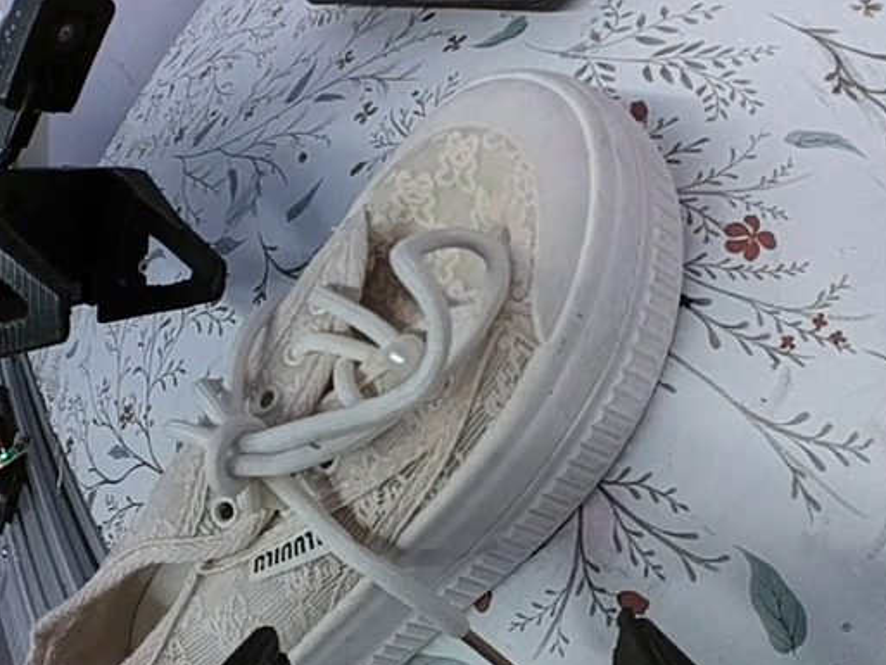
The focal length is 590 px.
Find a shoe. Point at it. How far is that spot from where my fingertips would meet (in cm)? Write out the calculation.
Where the fingertips would meet: pixel (452, 654), depth ~ 9.3 cm
Shoe: pixel (448, 380), depth ~ 12.6 cm
Forward = object depth - fingertip depth = 12.6 - 9.3 = 3.3 cm
Right of the fingertips ~ -0.1 cm
Down from the fingertips ~ -4.6 cm
Distance = sqrt(forward**2 + right**2 + down**2) = sqrt(3.3**2 + (-0.1)**2 + (-4.6)**2) = 5.7 cm
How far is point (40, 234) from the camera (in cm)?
18.9
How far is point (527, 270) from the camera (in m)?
0.123
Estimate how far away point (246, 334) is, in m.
0.163
